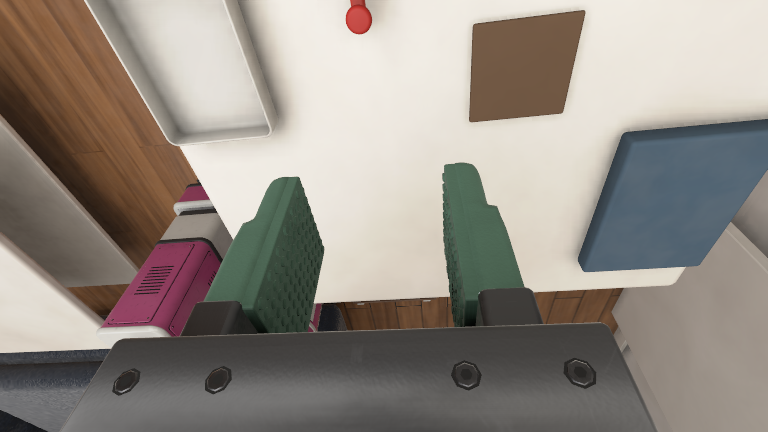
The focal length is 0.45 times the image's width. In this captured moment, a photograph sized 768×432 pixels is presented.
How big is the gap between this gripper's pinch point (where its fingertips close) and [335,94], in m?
0.287

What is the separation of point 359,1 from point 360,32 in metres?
0.024

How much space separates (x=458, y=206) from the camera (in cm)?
10.0

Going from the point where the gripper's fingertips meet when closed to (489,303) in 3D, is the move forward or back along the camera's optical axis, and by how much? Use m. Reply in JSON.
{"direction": "back", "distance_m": 0.057}

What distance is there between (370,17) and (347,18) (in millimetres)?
19

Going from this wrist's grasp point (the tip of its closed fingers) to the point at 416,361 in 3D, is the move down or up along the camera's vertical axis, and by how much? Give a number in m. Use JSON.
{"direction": "down", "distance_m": 0.027}

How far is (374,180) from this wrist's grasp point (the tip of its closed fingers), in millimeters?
330

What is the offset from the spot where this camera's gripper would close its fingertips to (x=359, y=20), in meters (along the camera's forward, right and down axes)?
(0.163, -0.018, -0.159)

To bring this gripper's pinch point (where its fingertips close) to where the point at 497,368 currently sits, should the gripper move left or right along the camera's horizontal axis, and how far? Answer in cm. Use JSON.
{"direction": "right", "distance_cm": 2.1}

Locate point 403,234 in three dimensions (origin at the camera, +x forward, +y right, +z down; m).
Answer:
(0.522, 0.028, 0.027)

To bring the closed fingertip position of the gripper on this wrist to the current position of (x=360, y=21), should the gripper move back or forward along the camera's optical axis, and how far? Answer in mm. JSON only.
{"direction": "forward", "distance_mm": 164}

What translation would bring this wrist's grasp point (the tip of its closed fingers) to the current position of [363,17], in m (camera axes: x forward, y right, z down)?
(0.162, -0.014, -0.161)

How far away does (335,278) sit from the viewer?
59.5 cm

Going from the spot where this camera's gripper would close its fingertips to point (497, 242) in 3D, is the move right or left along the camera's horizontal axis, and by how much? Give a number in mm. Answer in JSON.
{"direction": "right", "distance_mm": 30}

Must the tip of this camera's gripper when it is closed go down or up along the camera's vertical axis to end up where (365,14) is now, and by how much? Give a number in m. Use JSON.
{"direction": "up", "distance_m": 0.162}

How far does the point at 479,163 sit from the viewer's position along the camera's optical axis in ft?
1.433

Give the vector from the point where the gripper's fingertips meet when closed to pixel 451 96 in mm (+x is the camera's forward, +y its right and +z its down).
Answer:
(250, 74, -125)

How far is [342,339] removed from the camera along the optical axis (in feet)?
0.218

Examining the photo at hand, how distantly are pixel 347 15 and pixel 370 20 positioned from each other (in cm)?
1.9

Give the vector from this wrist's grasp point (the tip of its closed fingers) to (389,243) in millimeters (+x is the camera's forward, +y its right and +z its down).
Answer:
(404, 11, 43)
